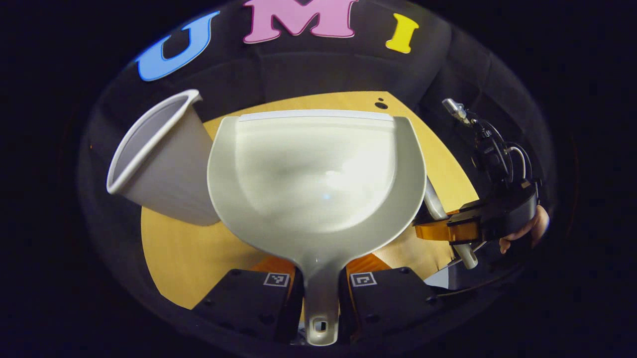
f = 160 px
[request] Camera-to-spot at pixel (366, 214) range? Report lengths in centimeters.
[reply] 12.7 cm.
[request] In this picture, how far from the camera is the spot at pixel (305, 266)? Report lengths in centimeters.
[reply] 9.2 cm.
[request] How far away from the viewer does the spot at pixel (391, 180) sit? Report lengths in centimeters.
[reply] 13.2 cm.
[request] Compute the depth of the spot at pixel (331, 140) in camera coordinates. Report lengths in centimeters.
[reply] 13.1 cm.
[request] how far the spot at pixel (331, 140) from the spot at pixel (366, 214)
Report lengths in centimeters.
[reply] 7.7 cm.
